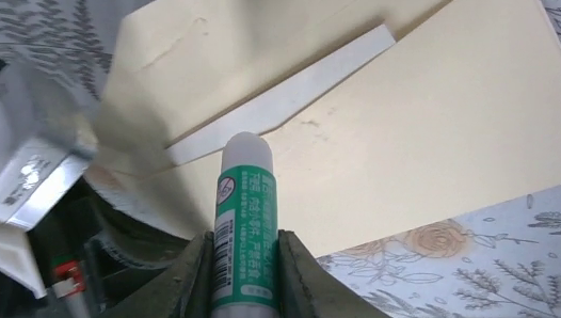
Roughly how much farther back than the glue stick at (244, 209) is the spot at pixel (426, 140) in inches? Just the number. 2.8
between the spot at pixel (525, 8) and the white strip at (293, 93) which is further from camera white strip at (293, 93)
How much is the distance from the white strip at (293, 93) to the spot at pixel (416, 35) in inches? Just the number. 2.2
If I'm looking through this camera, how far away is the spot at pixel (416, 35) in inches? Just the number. 7.0
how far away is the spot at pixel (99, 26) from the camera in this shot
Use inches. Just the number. 8.2
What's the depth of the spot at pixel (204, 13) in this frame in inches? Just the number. 7.6
